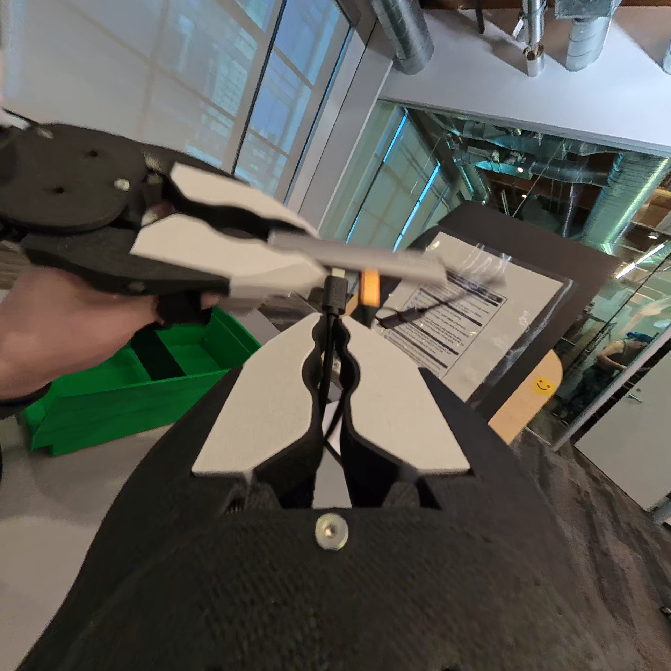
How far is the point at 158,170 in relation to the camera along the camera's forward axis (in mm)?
146

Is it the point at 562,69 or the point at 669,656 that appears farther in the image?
the point at 562,69

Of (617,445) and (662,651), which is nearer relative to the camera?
(662,651)

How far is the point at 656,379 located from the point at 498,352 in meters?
4.395

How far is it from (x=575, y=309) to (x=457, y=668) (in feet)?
1.651

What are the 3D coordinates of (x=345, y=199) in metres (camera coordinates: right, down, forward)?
(0.124, -1.697, 3.518)

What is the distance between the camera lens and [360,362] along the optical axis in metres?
0.098

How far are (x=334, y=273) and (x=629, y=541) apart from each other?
11.464 feet

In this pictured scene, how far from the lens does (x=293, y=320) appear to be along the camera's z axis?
3024 mm

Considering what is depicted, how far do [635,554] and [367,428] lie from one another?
3.378 meters

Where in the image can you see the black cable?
(334, 290)

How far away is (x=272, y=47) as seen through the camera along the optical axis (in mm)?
2480

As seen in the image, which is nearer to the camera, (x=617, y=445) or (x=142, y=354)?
(x=142, y=354)

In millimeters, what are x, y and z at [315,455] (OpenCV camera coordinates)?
(-6, 32, 76)

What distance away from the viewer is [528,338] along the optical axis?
15.75 inches

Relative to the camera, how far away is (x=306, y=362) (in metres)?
0.098

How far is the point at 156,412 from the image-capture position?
0.372m

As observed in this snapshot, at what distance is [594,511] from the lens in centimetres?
236.6
